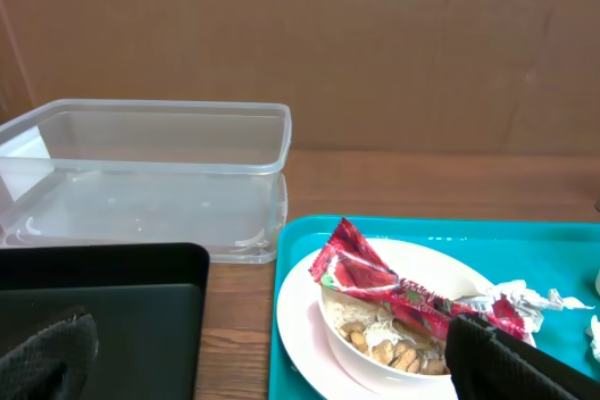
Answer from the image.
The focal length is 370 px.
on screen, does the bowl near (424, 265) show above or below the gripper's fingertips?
above

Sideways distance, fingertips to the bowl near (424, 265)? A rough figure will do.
right by 140 millimetres

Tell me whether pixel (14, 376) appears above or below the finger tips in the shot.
below

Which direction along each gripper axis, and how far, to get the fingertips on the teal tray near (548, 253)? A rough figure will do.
right by 287 millimetres, down by 149 millimetres, forward by 245 millimetres

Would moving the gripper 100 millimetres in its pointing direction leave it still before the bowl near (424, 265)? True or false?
true

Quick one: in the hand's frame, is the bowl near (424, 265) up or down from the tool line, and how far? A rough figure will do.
down by 134 millimetres

